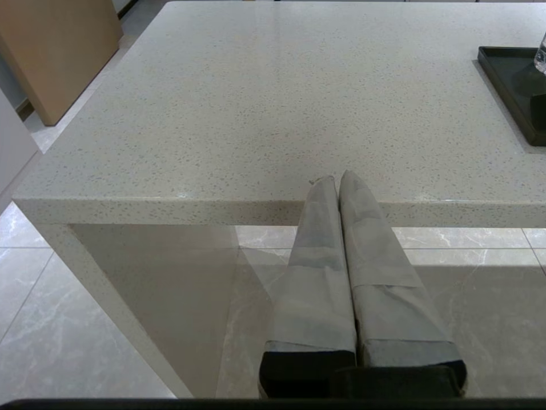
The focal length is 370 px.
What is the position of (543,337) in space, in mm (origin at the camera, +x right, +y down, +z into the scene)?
(852, 417, 1087)

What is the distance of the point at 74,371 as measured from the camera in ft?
3.911

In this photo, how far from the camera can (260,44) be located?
64.5 centimetres

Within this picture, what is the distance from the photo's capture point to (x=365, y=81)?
0.542 m

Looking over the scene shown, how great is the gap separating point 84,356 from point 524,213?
1300 mm

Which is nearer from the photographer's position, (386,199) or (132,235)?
(386,199)

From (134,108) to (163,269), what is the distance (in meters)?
0.312

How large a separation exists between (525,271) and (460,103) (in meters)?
1.050

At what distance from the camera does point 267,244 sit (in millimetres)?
1393

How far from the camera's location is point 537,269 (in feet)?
4.053

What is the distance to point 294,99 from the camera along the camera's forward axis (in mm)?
513

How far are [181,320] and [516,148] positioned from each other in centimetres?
68.9

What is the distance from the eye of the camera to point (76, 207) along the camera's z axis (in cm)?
40.9

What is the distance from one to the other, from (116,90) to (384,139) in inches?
14.94

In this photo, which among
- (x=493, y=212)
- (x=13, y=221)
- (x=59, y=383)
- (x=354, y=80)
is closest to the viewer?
(x=493, y=212)

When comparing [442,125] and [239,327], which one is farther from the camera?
[239,327]

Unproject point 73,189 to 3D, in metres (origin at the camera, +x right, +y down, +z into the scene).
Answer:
(-0.208, -0.016, 0.406)

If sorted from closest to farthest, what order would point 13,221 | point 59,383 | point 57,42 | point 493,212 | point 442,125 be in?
point 493,212 → point 442,125 → point 59,383 → point 13,221 → point 57,42

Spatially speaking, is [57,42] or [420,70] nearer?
[420,70]

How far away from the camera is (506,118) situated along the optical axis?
46.1 centimetres

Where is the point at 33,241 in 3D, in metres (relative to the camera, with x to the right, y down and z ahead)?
(-0.940, 0.145, 1.533)

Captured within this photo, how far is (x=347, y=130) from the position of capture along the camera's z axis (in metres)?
0.458

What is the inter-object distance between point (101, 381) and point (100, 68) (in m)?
2.108
